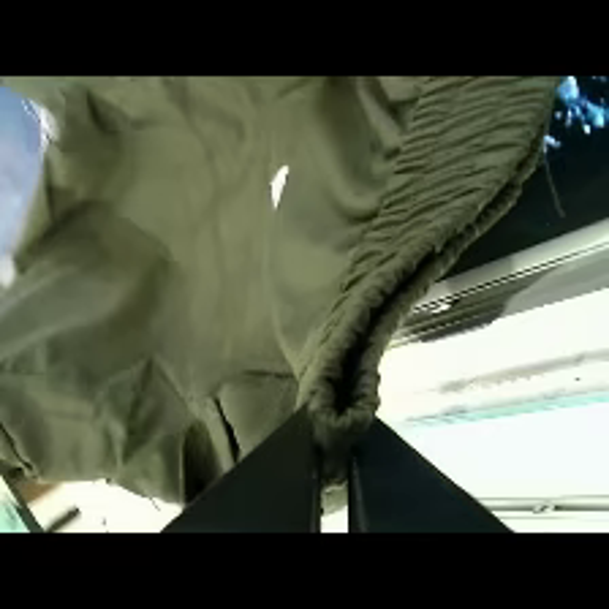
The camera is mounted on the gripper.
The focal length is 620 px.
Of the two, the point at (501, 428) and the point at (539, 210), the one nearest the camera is the point at (539, 210).
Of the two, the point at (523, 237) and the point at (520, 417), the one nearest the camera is the point at (523, 237).
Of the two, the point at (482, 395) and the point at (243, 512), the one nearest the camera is the point at (243, 512).
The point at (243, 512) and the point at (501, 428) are 27.2cm apart.
